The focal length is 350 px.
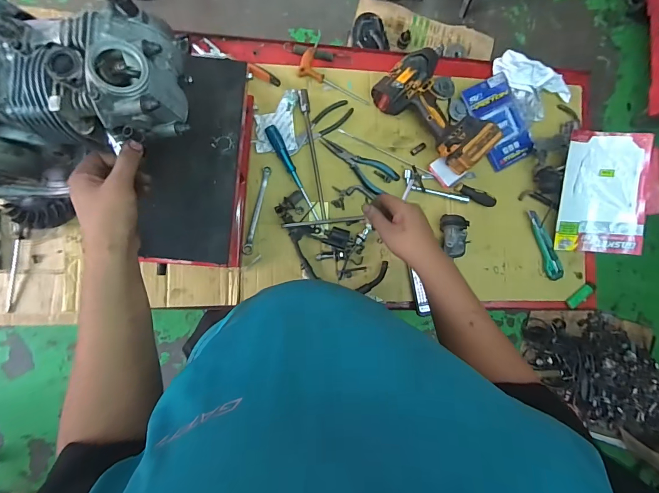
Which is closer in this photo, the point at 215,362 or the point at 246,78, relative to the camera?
the point at 215,362

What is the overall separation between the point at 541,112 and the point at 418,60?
337 millimetres

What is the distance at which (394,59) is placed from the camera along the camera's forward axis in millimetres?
815

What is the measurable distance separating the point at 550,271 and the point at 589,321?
3.476ft

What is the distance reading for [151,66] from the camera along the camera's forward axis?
382mm

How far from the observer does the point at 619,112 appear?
165.7 centimetres

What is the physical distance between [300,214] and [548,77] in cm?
66.4

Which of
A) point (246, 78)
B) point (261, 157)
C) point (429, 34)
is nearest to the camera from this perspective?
point (246, 78)

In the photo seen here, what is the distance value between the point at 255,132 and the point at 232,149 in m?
0.18

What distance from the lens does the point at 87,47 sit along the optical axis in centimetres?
36.0

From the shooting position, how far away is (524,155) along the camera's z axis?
835 millimetres

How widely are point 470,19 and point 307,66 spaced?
1282mm

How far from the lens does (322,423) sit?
0.907 feet

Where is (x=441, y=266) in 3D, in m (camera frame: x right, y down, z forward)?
(0.164, 0.029, 0.515)

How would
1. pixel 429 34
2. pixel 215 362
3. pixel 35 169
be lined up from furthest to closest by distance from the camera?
1. pixel 429 34
2. pixel 35 169
3. pixel 215 362

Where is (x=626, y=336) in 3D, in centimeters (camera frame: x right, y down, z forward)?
(135.5, 41.3, 161.2)

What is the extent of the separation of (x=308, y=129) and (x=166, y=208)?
1.158ft

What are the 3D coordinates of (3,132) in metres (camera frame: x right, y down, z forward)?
(-0.393, -0.137, 0.425)

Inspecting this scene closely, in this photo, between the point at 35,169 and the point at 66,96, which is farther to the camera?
the point at 35,169

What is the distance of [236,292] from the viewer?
75.2 cm

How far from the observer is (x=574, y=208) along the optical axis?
82.0 centimetres

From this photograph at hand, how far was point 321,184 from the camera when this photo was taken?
0.77 metres
